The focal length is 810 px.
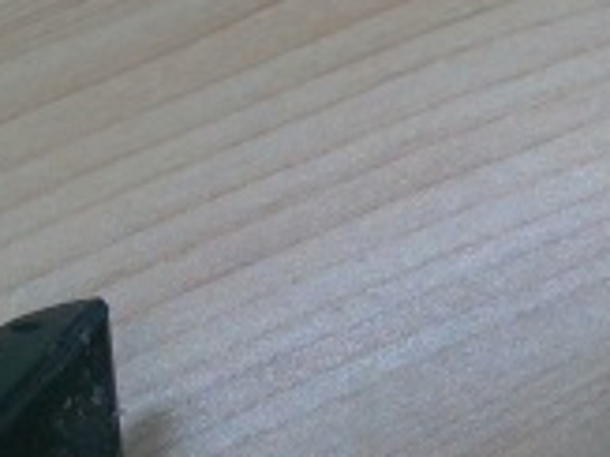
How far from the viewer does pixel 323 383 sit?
105mm

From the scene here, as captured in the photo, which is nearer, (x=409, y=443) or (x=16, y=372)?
(x=16, y=372)

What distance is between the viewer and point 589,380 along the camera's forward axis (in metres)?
0.104

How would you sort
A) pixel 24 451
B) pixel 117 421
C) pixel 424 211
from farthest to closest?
pixel 424 211 > pixel 117 421 > pixel 24 451

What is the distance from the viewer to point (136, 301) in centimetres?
11.3

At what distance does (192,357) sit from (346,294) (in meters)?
0.023

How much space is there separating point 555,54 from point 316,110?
42 mm

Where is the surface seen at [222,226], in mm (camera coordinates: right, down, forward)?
(-12, 0, 119)

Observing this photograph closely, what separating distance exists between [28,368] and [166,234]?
48 mm

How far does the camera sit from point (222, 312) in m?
0.111

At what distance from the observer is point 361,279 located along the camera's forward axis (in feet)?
0.372

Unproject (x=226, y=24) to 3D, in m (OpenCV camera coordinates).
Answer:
(-0.013, -0.034, 0.142)

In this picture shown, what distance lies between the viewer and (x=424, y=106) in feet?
0.429

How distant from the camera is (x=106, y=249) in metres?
0.118

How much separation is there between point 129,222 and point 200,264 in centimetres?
1.3

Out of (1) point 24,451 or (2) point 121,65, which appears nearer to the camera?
(1) point 24,451

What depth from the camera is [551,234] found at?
0.382ft

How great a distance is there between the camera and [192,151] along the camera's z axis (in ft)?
0.416

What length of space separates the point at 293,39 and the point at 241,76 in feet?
0.039

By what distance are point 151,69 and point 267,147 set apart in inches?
1.00

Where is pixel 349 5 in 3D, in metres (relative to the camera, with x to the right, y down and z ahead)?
(0.008, -0.038, 0.144)

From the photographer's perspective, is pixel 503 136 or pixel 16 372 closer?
pixel 16 372

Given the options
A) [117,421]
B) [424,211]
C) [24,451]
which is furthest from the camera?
[424,211]
